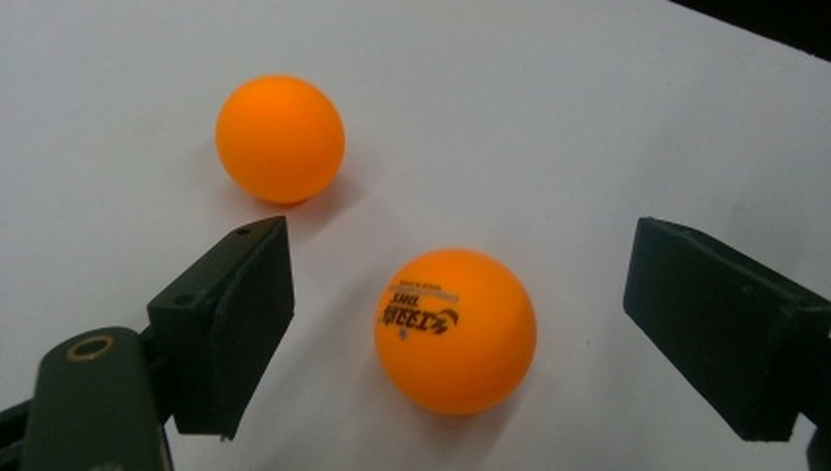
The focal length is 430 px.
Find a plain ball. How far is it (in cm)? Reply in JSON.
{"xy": [279, 138], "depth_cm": 12.4}
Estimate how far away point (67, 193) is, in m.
0.140
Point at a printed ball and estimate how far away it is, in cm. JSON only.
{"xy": [455, 328], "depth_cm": 8.9}
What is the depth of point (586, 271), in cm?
14.8
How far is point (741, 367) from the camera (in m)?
0.069
